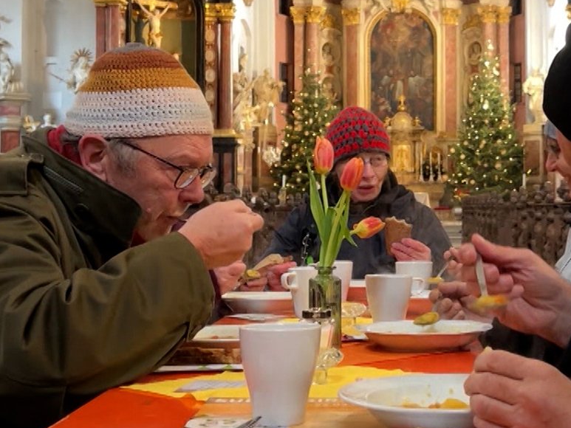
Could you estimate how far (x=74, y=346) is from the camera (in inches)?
60.5

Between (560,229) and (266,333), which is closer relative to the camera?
(266,333)

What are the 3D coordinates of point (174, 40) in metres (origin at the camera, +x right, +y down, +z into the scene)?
(-1.68, -2.66, 16.79)

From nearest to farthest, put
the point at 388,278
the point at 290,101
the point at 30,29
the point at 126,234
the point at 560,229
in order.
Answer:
the point at 126,234 < the point at 388,278 < the point at 560,229 < the point at 30,29 < the point at 290,101

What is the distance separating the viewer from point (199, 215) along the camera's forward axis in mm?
1830

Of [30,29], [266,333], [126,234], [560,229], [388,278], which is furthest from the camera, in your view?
[30,29]

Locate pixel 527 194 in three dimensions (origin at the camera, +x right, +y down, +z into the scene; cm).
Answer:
(242, -19, 1062)

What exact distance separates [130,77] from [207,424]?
2.43 ft

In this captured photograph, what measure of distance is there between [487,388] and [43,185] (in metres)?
0.95

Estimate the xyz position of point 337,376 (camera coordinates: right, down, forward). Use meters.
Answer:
(0.10, 0.29, 1.95)

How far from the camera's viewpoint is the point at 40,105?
47.5 feet

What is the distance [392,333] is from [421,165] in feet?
72.7

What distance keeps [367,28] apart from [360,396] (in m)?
23.7

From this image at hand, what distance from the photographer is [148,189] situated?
6.63 ft

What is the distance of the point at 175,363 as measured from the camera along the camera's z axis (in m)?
2.20

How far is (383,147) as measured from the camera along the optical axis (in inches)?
175

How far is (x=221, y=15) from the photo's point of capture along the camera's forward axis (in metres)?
16.9

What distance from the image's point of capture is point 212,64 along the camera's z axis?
16904 mm

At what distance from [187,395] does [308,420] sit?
335mm

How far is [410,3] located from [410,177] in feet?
13.3

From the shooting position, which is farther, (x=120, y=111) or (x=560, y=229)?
(x=560, y=229)

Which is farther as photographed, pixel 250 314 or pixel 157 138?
pixel 250 314

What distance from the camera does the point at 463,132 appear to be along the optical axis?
21893 millimetres
